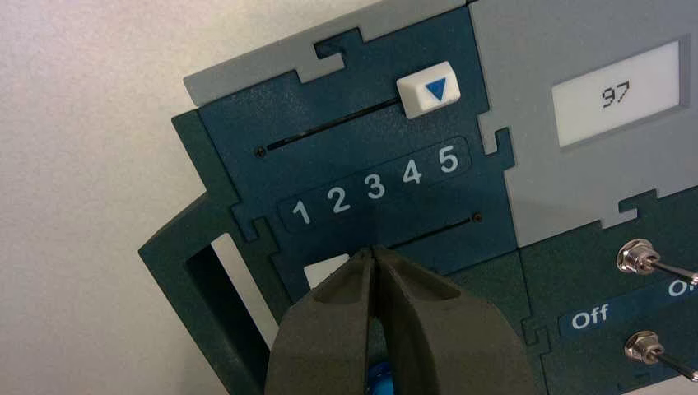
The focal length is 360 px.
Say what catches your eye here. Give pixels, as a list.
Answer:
- bottom slider (325, 270)

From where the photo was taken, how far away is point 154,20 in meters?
0.188

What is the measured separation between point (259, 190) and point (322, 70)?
0.159 feet

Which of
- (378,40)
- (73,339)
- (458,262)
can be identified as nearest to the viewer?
(378,40)

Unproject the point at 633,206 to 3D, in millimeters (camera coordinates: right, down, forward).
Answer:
(119, 3, 147)

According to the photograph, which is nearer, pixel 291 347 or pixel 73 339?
pixel 291 347

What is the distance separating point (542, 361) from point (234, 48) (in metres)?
0.226

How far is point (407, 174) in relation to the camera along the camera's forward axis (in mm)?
135

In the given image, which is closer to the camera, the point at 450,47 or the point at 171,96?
the point at 450,47

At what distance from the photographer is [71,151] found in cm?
20.8

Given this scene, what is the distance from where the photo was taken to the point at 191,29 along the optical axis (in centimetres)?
19.1

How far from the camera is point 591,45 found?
0.410ft

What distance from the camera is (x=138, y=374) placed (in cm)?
26.3

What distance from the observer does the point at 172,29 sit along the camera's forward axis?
0.190 m

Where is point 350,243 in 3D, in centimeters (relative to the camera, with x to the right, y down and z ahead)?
(0.1, 1.8, 14.2)

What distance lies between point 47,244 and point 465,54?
0.873ft

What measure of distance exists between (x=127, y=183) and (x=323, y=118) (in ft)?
0.511

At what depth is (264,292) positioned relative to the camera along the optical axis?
148 mm
